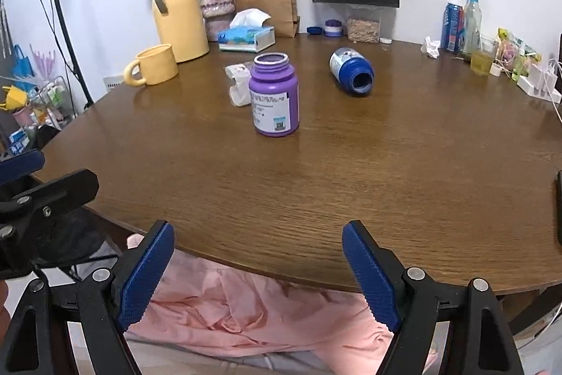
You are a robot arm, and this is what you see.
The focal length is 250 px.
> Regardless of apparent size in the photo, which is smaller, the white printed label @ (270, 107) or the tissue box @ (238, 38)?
the white printed label
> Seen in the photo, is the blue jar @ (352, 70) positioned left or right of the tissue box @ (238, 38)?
right
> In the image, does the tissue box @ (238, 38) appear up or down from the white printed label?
up
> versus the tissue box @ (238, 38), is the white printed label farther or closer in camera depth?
closer
